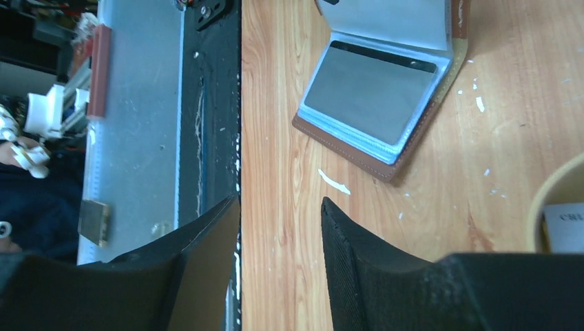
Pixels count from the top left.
In this wrist-camera shot, is the oval tan dish located at x=562, y=187 to the right or the left of the brown cover located at x=383, y=170?
=> right
The oval tan dish located at x=562, y=187 stays put while the brown cover located at x=383, y=170 is moved to it. Is that move closer to the camera or farther from the camera?
=> closer
